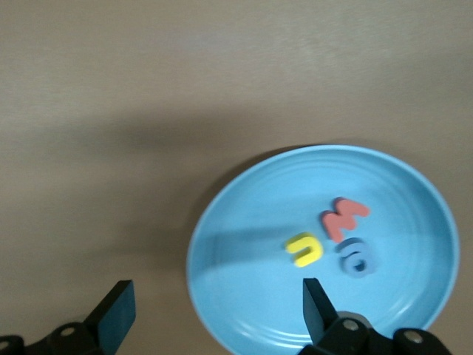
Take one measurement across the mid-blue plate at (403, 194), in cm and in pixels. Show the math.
True span ≈ 19.1 cm
Opposite edges: (187, 272), (454, 222)
Span in pixels = √((454 − 187)² + (272 − 222)²) = 272 px
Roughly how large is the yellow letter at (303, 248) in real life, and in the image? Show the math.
True span ≈ 2.4 cm
Opposite edges: (296, 236), (312, 262)
Span in pixels = √((312 − 296)² + (262 − 236)²) = 31 px
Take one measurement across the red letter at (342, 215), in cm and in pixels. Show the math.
True span ≈ 3.1 cm
Opposite edges: (327, 232), (356, 202)
Span in pixels = √((356 − 327)² + (232 − 202)²) = 42 px
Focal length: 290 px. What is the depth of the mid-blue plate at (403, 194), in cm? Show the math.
Depth = focal length × true span / span in pixels = 290 × 19.1 / 272 = 20.4 cm
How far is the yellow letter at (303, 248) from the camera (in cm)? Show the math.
Depth = focal length × true span / span in pixels = 290 × 2.4 / 31 = 22.5 cm
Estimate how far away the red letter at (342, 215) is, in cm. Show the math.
Depth = focal length × true span / span in pixels = 290 × 3.1 / 42 = 21.4 cm
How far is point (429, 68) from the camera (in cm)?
19.1
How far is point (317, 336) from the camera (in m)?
0.118
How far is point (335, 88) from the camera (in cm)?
19.5
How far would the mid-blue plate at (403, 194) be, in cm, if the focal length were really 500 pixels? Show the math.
Depth = focal length × true span / span in pixels = 500 × 19.1 / 272 = 35.1 cm
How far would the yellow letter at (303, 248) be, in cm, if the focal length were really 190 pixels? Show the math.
Depth = focal length × true span / span in pixels = 190 × 2.4 / 31 = 14.7 cm
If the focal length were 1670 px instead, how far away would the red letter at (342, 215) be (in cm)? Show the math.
Depth = focal length × true span / span in pixels = 1670 × 3.1 / 42 = 123.3 cm
